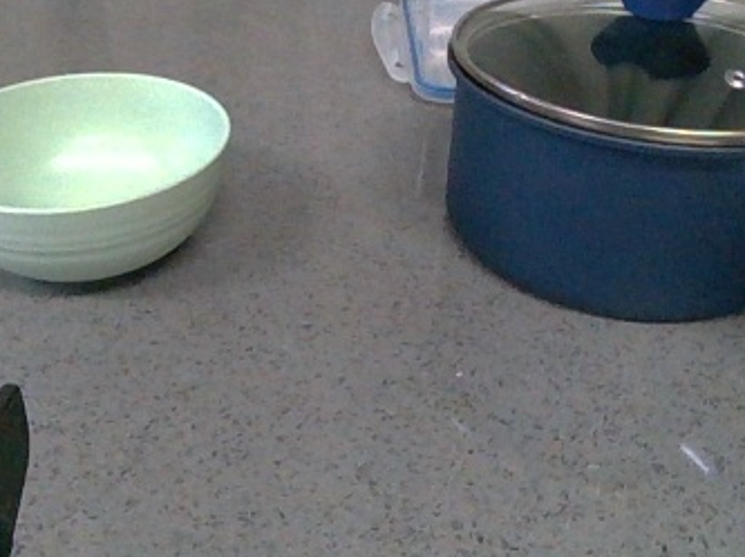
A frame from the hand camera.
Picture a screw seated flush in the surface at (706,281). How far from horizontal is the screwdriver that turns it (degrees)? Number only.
6
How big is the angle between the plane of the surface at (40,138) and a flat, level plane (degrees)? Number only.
70
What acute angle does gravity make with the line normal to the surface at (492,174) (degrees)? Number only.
87
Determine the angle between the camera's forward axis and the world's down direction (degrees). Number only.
55
